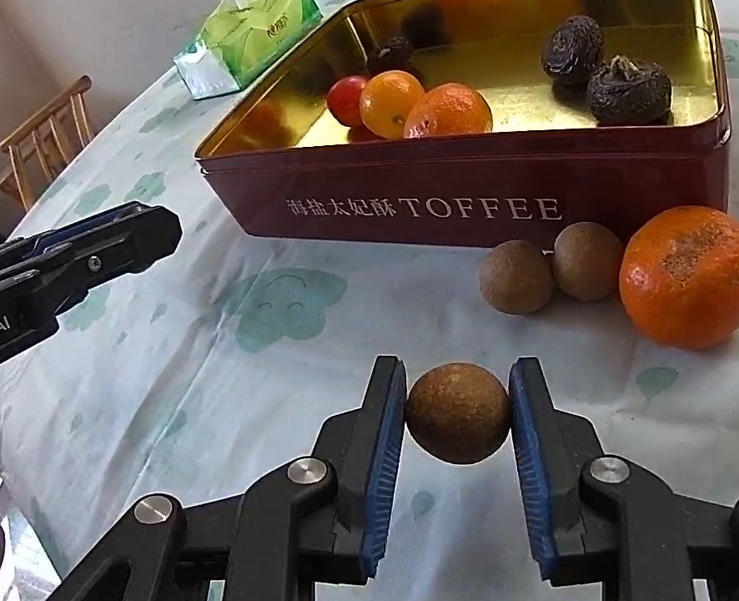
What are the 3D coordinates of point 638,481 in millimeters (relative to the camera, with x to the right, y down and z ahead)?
(40, 30, 69)

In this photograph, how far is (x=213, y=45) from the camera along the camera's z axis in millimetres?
414

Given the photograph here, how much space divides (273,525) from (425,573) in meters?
0.075

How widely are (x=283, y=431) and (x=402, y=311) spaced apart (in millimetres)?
62

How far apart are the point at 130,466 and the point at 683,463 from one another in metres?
0.209

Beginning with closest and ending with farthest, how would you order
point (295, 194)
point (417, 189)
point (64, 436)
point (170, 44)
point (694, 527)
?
1. point (694, 527)
2. point (417, 189)
3. point (295, 194)
4. point (64, 436)
5. point (170, 44)

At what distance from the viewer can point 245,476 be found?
6.82 inches

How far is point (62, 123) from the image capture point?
3.767 feet

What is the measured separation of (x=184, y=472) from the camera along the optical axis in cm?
18.7

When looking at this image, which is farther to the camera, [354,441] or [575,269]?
[575,269]

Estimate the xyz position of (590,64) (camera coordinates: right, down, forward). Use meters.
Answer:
(0.103, -0.112, 0.210)

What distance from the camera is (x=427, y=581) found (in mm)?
124

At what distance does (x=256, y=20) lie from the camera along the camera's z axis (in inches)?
16.82

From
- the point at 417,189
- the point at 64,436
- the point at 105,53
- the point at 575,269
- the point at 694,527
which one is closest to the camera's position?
the point at 694,527

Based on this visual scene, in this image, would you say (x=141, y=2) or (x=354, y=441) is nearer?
(x=354, y=441)

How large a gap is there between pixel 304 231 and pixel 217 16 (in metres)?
0.334

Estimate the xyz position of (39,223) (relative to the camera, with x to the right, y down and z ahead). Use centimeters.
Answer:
(-38.6, -7.4, 50.1)

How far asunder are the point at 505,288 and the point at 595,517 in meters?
0.093

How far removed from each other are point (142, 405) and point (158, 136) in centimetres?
33.7

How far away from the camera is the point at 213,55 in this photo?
1.372 feet

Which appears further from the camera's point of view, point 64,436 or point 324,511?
point 64,436

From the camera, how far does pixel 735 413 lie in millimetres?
107

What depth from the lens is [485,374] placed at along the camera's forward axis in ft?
0.369
